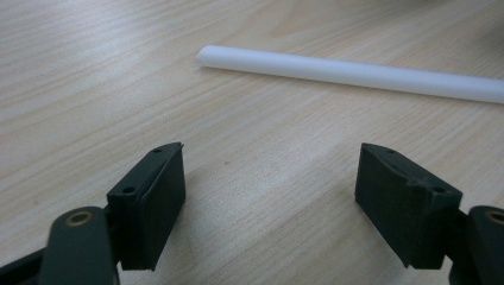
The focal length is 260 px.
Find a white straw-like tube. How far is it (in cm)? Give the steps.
Pixel: (328, 70)
Opposite edges: (349, 85), (352, 61)
Size in pixels = sqrt((352 - 349)**2 + (85 - 61)**2) = 24 px
Physical size ~ 1.2 cm
Depth = focal length * physical size / size in pixels = 260 * 1.2 / 24 = 13.0 cm
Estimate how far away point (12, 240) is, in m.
0.094
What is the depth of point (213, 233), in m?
0.099
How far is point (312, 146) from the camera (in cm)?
12.1
